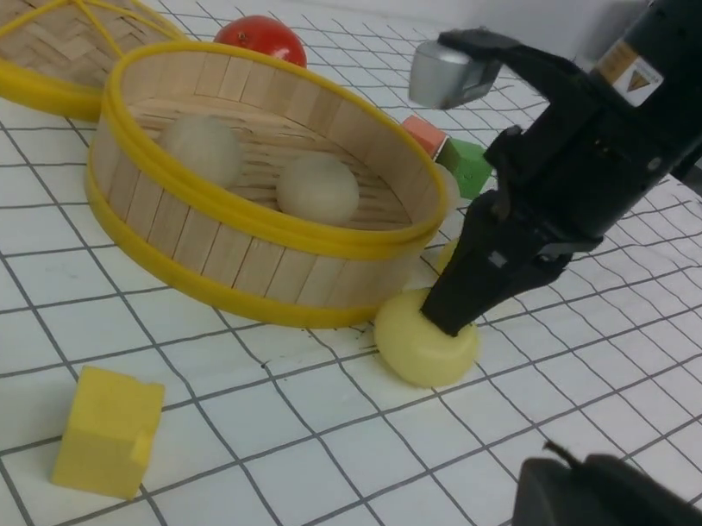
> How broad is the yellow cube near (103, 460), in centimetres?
about 3.3 centimetres
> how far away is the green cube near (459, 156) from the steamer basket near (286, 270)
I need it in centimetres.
about 27.8 centimetres
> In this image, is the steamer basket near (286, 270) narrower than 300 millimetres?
yes
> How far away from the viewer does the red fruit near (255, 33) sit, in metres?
about 0.562 metres
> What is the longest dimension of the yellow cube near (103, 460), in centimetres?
about 4.8 centimetres
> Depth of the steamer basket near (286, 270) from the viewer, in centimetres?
about 40.9 centimetres
